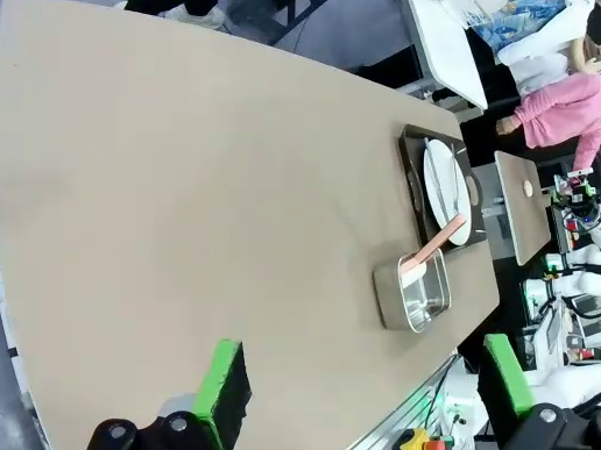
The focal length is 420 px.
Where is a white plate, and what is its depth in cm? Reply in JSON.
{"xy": [447, 169], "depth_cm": 103.0}
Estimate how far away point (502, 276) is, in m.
2.13
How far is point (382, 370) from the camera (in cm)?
65.6
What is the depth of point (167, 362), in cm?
36.6
